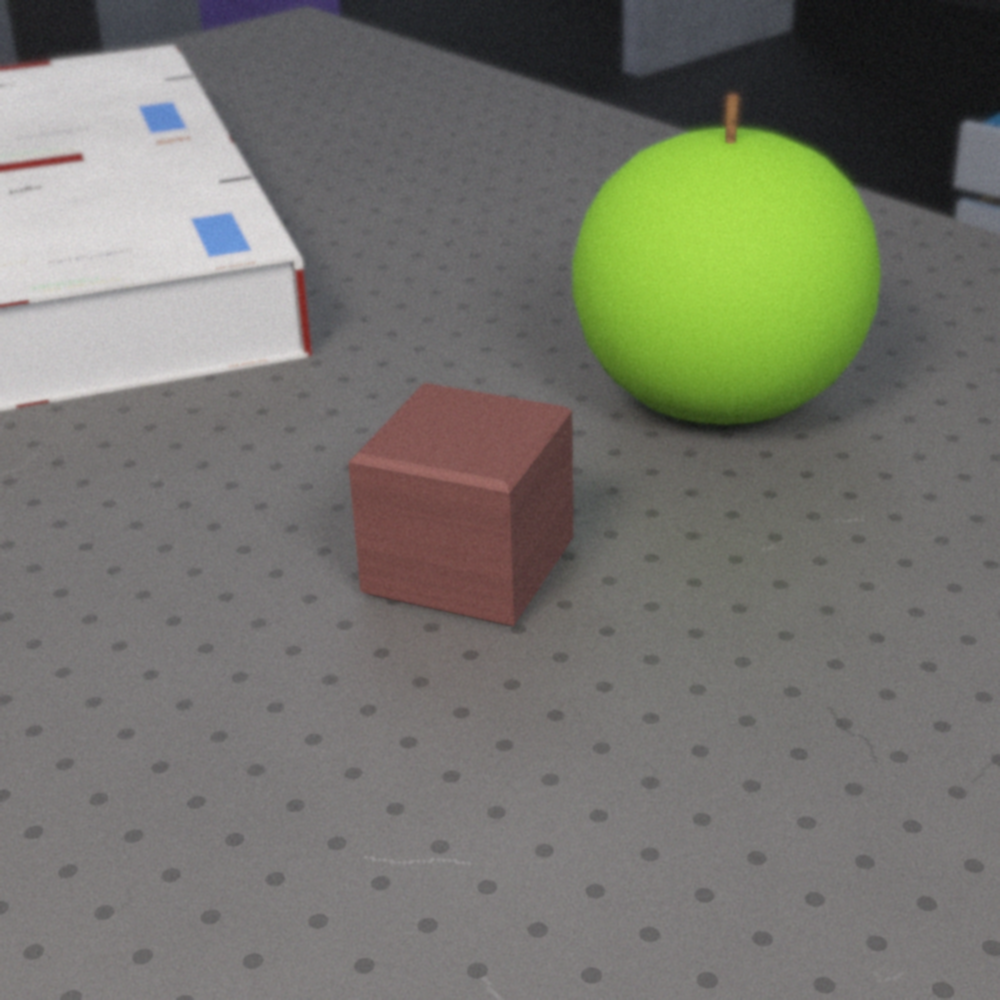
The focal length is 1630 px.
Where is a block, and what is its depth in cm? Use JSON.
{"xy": [464, 502], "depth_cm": 29.9}
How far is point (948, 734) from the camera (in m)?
0.282
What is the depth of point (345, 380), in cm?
40.1
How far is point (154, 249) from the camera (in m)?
0.404
